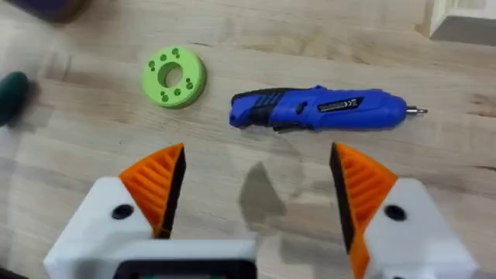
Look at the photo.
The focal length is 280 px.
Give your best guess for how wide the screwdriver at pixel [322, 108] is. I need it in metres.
Just about 0.045 m.
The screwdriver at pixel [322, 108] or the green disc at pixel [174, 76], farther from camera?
The green disc lies farther out.
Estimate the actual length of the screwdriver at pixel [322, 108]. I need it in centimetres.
It comes to about 20.1 cm.
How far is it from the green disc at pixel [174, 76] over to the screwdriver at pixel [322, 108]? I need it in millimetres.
I'd say 217 mm.
